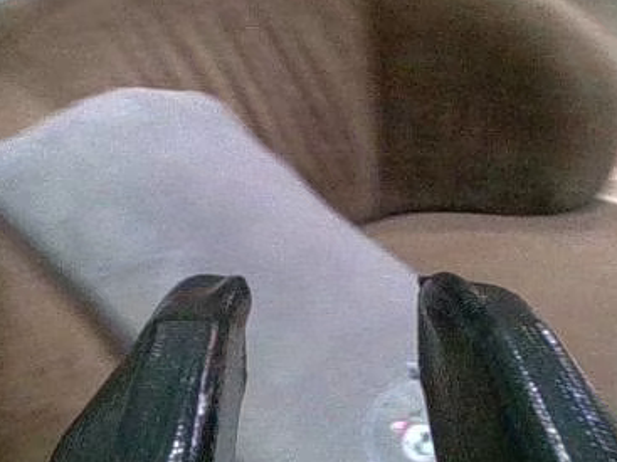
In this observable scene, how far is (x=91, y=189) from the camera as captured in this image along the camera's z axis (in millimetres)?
467

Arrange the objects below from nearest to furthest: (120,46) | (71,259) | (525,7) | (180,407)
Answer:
(180,407)
(71,259)
(120,46)
(525,7)

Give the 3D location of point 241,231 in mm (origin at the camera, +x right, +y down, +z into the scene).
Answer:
(-48, 0, 489)

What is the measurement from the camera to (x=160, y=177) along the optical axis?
48.6cm

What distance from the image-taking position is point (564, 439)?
6.4 centimetres

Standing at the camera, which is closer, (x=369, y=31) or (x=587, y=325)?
(x=587, y=325)

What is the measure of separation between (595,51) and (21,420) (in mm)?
779

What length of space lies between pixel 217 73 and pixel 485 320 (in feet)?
2.33

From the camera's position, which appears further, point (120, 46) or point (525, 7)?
point (525, 7)

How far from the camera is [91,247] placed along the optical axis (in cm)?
45.7

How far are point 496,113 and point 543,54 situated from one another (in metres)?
0.09

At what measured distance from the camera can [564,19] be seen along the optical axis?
34.08 inches

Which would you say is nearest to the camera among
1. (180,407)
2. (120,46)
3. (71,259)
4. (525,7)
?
(180,407)

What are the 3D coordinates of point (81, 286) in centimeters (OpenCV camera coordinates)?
(-15.6, 3.8, 46.3)

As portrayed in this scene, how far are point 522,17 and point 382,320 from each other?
0.53 metres

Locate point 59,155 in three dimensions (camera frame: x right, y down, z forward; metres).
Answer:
(-0.176, -0.053, 0.476)

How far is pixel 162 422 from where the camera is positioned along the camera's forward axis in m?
0.07

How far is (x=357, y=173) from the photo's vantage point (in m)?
0.89

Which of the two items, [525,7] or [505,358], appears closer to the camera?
[505,358]

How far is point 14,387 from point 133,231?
0.13 metres

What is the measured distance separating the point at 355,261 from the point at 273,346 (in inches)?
4.38

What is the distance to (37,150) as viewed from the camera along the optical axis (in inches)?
18.73

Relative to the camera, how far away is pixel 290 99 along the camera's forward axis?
81.3cm
